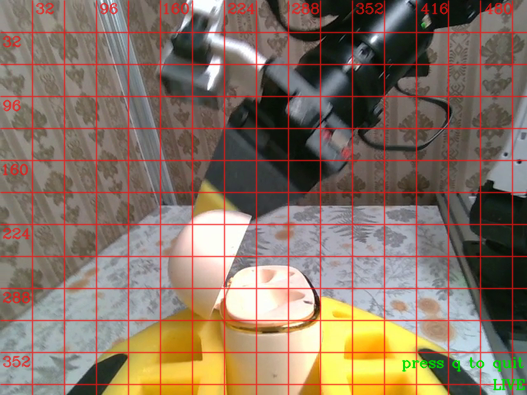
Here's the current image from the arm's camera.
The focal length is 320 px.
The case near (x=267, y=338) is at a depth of 59mm.
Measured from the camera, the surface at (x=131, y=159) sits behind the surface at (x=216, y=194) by 680mm.
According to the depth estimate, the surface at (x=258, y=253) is 617mm from the camera.
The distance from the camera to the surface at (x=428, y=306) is 437mm.
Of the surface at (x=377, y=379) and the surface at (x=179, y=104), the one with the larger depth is the surface at (x=179, y=104).
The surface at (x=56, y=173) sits 653mm from the camera.
